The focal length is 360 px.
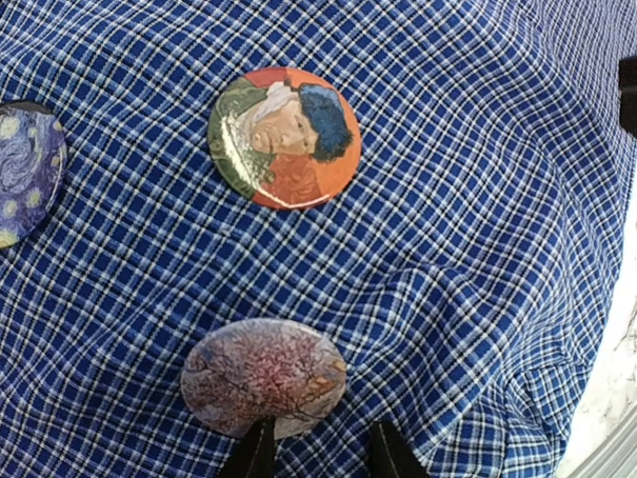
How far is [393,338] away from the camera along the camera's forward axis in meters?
0.096

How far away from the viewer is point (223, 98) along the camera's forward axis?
0.089m

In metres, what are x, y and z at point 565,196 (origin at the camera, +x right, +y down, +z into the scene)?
(0.104, -0.019, 0.124)

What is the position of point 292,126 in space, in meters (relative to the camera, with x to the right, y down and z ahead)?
(-0.007, -0.030, 0.093)

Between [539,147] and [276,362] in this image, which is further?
[539,147]

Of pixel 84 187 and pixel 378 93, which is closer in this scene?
pixel 84 187

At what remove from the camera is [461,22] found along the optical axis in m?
0.107

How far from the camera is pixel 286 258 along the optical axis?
0.096 m

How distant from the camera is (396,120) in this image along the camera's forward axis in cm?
10.9

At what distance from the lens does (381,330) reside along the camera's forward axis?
0.095 metres

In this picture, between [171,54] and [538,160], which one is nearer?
[171,54]

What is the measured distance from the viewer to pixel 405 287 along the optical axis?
99mm

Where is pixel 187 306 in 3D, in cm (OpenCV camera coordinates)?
(-3.4, 1.8, 8.8)

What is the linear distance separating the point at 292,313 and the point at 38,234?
75 millimetres

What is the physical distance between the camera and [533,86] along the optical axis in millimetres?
118

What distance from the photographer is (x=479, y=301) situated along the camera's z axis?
0.096 metres

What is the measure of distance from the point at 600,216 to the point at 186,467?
0.192 meters

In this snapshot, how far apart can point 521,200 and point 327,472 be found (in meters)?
0.110

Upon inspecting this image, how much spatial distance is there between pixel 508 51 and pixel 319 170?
9.3cm

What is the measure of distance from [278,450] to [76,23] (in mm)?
142
